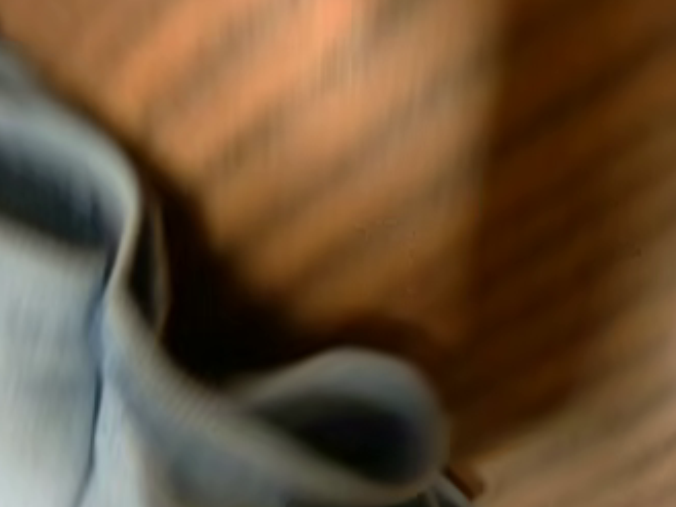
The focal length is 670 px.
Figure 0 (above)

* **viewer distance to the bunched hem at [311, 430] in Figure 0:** 9cm
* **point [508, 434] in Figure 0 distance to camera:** 9cm
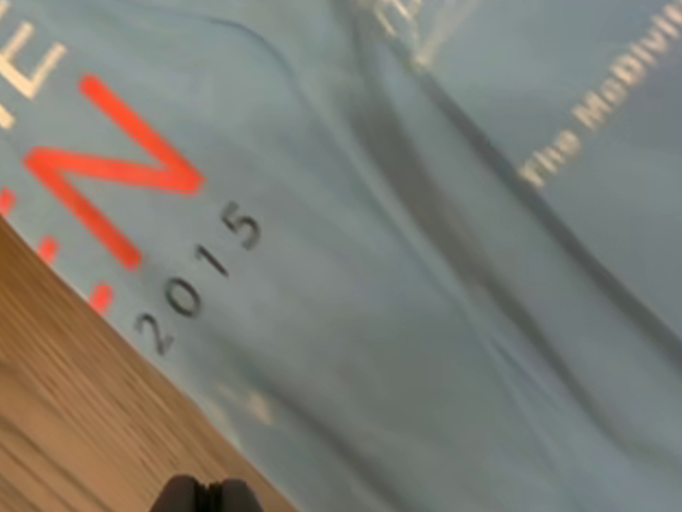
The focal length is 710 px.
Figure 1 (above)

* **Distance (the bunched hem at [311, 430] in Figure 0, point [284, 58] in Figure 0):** 5cm
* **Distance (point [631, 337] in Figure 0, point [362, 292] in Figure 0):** 3cm
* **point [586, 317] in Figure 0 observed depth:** 8cm
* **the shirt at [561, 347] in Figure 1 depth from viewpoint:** 22cm
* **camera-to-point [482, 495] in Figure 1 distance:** 23cm
